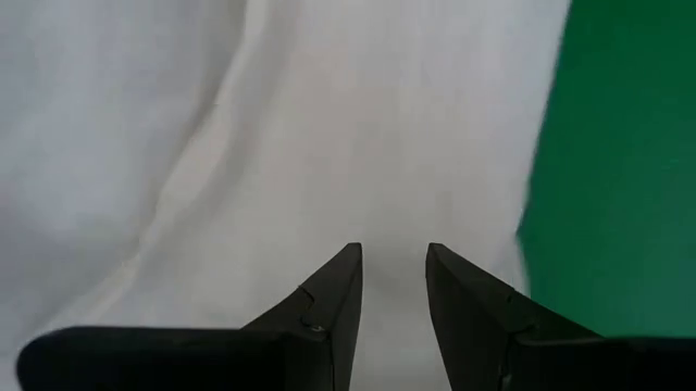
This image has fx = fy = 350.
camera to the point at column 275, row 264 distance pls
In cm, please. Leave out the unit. 16.0
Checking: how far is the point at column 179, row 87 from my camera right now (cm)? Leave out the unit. 17.8
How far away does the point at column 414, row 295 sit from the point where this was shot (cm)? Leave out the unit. 15.4
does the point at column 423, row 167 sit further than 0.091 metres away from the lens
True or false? True.
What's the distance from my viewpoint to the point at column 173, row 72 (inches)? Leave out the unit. 7.1
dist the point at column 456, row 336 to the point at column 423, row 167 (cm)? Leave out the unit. 9.8
